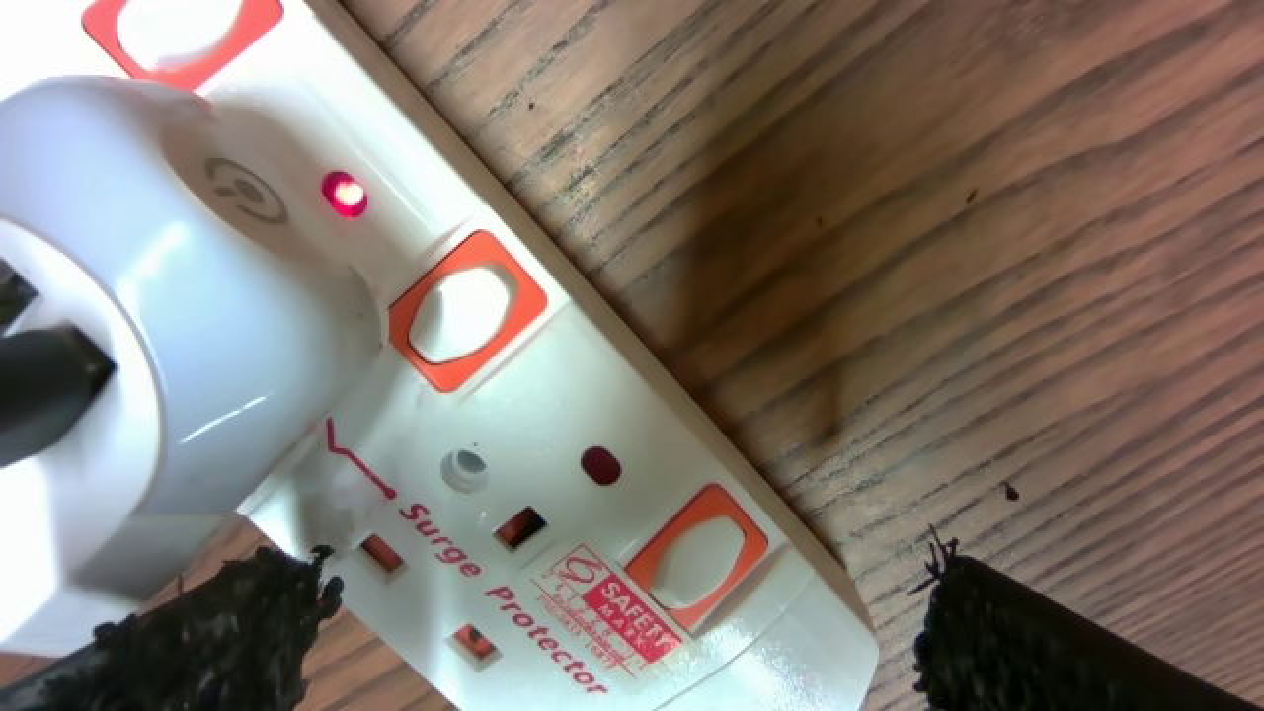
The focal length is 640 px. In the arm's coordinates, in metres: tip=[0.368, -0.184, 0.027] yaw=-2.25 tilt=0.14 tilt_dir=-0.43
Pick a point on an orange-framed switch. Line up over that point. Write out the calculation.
Orange-framed switch: at (696, 553)
Spot straight below the gripper: (627, 553)
Error right in the image ≈ 0.011 m
Error up in the image ≈ 0.000 m
Image right, in the arm's axes = (cos(yaw), sin(yaw)) = (cos(-2.25), sin(-2.25)) = (-0.628, -0.778)
Image up, in the arm's axes = (-sin(yaw), cos(yaw)) = (0.778, -0.628)
Move = error right · image right + error up · image up = 0.011 · (-0.628, -0.778) + 0.000 · (0.778, -0.628) = (-0.007, -0.009) m
Target = tip + move = (0.368, -0.184) + (-0.007, -0.009) = (0.361, -0.193) m
Distance to move = √((-0.007)² + (-0.009)²) = 0.011 m
Lined up already (within 0.02 m)? 0.011 < 0.02, so yes
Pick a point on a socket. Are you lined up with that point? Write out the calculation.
Socket: at (593, 518)
Spot straight below the gripper: (627, 553)
Error right in the image ≈ -0.006 m
Error up in the image ≈ 0.006 m
Image right, in the arm's axes = (cos(yaw), sin(yaw)) = (cos(-2.25), sin(-2.25)) = (-0.628, -0.778)
Image up, in the arm's axes = (-sin(yaw), cos(yaw)) = (0.778, -0.628)
Move = error right · image right + error up · image up = -0.006 · (-0.628, -0.778) + 0.006 · (0.778, -0.628) = (0.008, 0.001) m
Target = tip + move = (0.368, -0.184) + (0.008, 0.001) = (0.376, -0.183) m
Distance to move = √(0.008² + 0.001²) = 0.008 m
Lined up (within 0.02 m)? 0.008 < 0.02, so yes
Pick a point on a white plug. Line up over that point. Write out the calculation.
White plug: at (178, 297)
Spot straight below the gripper: (627, 553)
Error right in the image ≈ -0.043 m
Error up in the image ≈ 0.048 m
Image right, in the arm's axes = (cos(yaw), sin(yaw)) = (cos(-2.25), sin(-2.25)) = (-0.628, -0.778)
Image up, in the arm's axes = (-sin(yaw), cos(yaw)) = (0.778, -0.628)
Move = error right · image right + error up · image up = -0.043 · (-0.628, -0.778) + 0.048 · (0.778, -0.628) = (0.064, 0.003) m
Target = tip + move = (0.368, -0.184) + (0.064, 0.003) = (0.432, -0.181) m
Distance to move = √(0.064² + 0.003²) = 0.064 m
Lined up already (within 0.02 m)? 0.064 ≥ 0.02, so no
